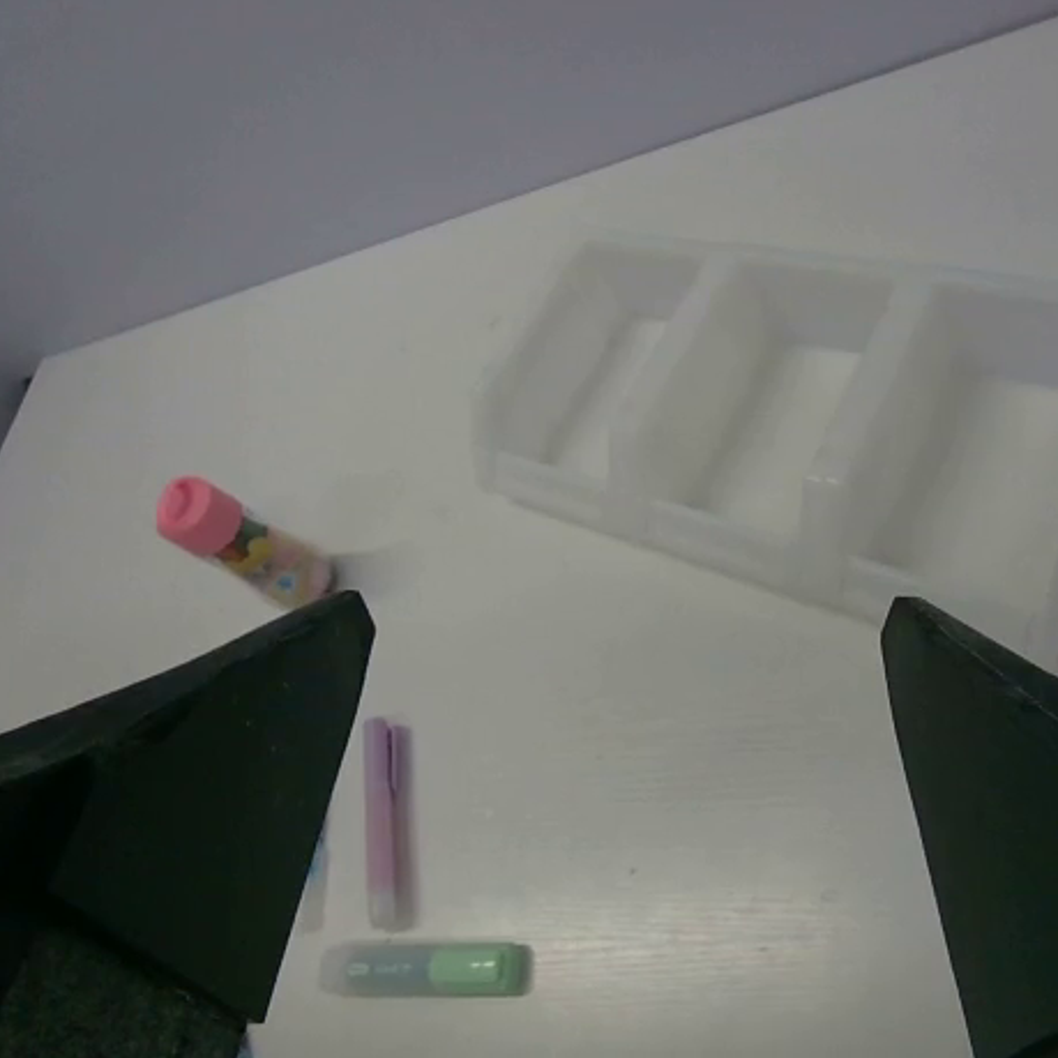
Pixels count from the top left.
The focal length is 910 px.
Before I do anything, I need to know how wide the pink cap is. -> Approximately 0.048 m.
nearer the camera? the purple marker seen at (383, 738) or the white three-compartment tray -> The white three-compartment tray.
